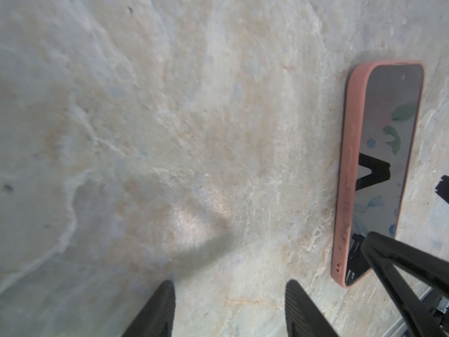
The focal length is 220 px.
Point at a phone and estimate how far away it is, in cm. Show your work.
Position in the image: (383, 95)
Opposite edges: (354, 283), (389, 60)
Span in the image = √((389 − 354)² + (283 − 60)²) = 226 px
Physical span ≈ 14.7 cm
Distance = focal length × physical span / span in the image = 220 × 14.7 / 226 = 14.3 cm
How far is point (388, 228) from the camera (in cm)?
17.7
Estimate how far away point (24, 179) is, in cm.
6.4
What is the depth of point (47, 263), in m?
0.071
